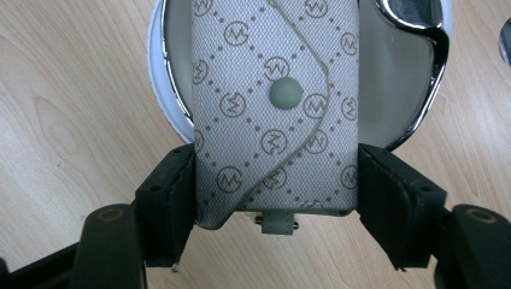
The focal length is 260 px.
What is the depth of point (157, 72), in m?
0.178
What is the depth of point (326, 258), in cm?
23.2
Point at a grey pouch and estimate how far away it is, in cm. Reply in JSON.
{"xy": [274, 101], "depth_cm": 8.3}
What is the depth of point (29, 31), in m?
0.173
